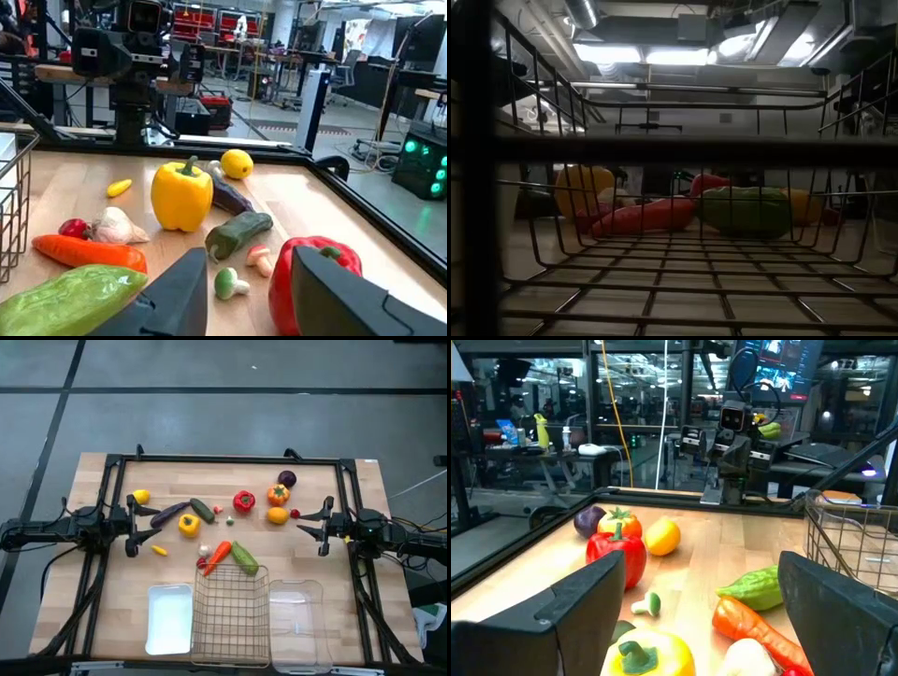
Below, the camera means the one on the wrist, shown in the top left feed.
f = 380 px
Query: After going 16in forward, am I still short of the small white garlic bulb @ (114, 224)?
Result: no
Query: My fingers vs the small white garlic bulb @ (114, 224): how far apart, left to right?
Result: left by 11.0cm
